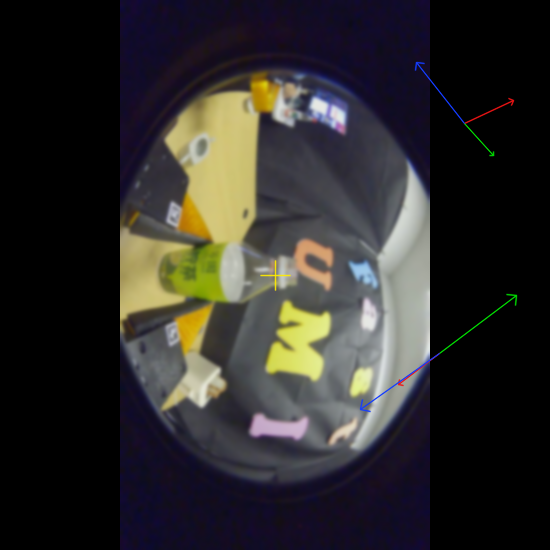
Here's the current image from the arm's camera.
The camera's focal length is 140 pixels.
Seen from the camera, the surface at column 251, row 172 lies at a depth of 22.5 inches.
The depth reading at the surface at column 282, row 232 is 35.3 inches.
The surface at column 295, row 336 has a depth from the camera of 24.1 inches.
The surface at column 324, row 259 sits 35.2 inches from the camera.
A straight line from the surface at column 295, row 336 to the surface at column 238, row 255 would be 24.0 inches long.
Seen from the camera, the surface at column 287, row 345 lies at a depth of 23.0 inches.
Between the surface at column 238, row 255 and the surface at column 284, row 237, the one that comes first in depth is the surface at column 238, row 255.
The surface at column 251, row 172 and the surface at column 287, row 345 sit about 35.2 inches from each other.
